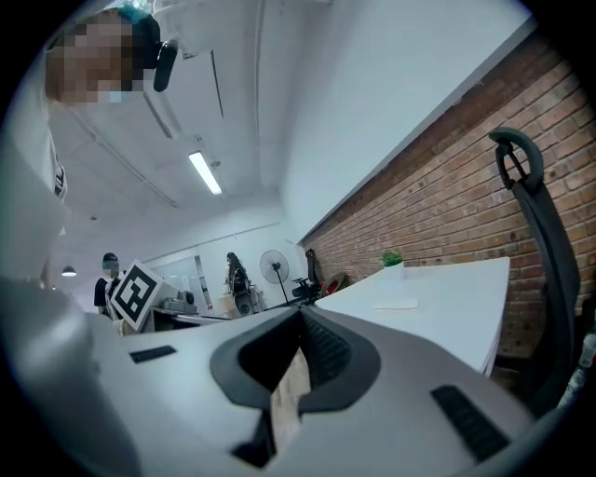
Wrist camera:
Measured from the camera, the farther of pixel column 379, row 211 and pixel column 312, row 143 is pixel column 312, row 143.
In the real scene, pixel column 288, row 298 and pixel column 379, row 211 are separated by 9.8 ft, point to point.
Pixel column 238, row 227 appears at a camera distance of 11.4 ft.
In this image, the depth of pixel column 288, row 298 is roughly 10.9 ft.
